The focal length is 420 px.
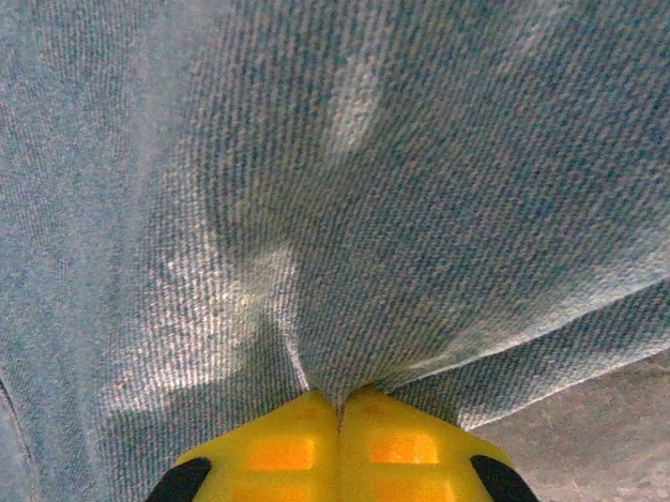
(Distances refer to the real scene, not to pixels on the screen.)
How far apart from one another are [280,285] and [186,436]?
0.158 feet

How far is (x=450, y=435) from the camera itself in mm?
69

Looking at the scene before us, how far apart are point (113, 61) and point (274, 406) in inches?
3.16

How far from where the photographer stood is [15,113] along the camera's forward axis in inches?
3.85

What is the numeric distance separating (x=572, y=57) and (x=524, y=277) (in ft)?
0.112

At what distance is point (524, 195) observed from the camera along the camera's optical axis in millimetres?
67

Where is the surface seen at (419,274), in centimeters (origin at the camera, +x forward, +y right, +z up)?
(7.4, 1.5, -0.4)

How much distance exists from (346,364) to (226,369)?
0.095 ft

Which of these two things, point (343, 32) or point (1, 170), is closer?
point (343, 32)

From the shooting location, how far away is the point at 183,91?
2.90 inches

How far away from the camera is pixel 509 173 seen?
0.220 ft

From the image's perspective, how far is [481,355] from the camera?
79 millimetres

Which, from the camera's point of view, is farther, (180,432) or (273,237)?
(180,432)

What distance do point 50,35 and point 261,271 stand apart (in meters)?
0.066

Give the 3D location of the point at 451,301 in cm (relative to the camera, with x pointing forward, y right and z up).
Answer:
(7.3, 2.0, -0.9)

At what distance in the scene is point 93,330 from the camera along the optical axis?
0.334ft

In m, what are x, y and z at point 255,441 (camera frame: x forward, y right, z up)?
(0.070, -0.013, -0.032)

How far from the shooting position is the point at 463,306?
2.87 inches

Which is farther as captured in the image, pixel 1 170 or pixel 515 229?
pixel 1 170

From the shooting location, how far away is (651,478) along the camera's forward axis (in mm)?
80

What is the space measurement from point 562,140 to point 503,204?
0.013 meters
